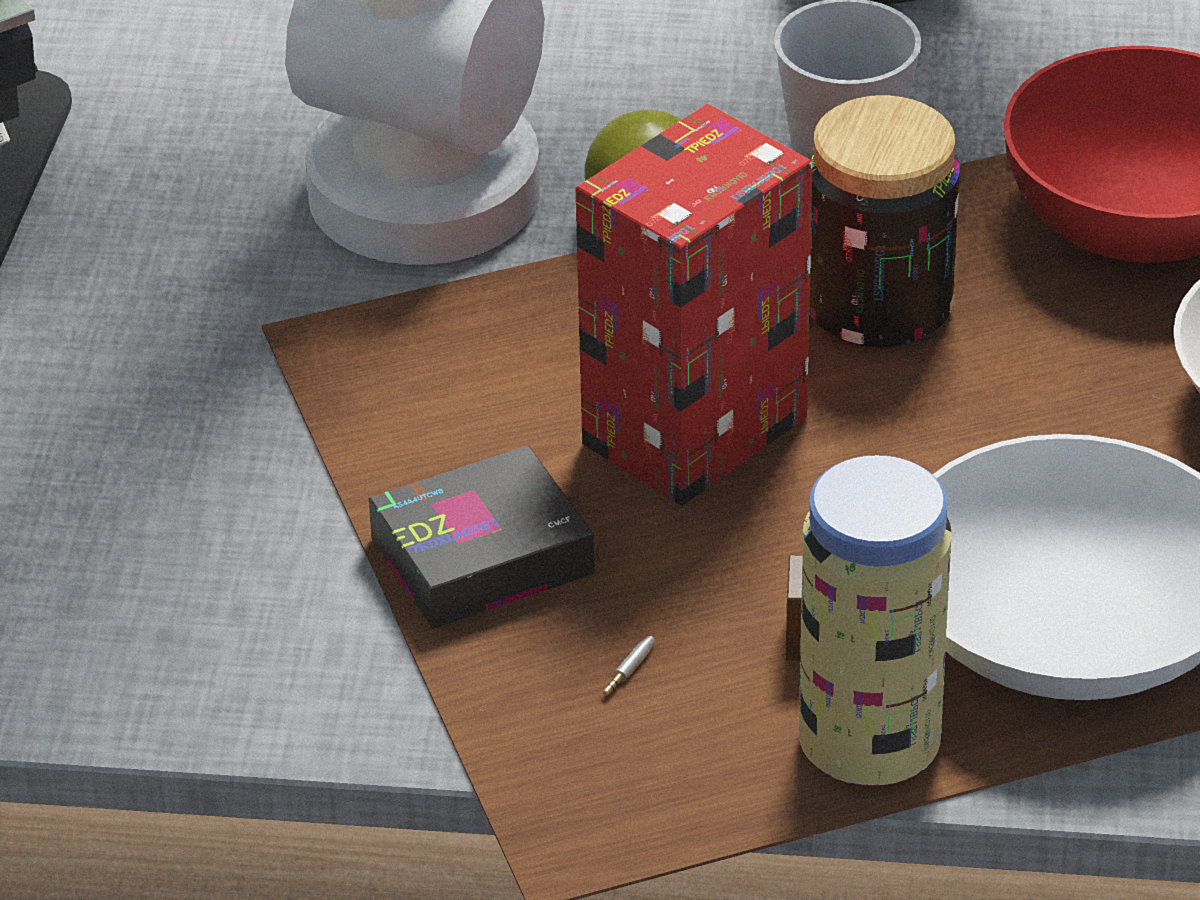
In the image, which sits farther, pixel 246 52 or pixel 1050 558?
pixel 246 52

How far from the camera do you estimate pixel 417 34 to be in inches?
83.15

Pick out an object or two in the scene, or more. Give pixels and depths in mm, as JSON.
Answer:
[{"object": "cup", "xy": [841, 60], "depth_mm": 2241}, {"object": "bowl", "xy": [1113, 150], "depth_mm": 2231}]

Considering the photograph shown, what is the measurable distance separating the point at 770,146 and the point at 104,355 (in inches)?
15.07

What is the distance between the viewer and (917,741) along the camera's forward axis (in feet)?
6.140

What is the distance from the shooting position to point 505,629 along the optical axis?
1.972 m

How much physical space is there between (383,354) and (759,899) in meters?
0.951

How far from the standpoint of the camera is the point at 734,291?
1.980 metres

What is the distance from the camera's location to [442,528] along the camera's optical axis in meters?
1.986

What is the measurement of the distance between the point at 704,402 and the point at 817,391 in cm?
11.2

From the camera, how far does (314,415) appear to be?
6.867ft

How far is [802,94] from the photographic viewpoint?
218.4 centimetres

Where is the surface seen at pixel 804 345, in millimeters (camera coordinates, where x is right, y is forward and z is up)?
(102, 2050, 52)

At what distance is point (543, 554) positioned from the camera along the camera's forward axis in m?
1.975

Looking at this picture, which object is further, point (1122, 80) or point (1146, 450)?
point (1122, 80)

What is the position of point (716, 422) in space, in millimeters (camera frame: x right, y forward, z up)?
(57, 2023, 13)

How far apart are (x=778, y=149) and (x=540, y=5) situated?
0.235 meters
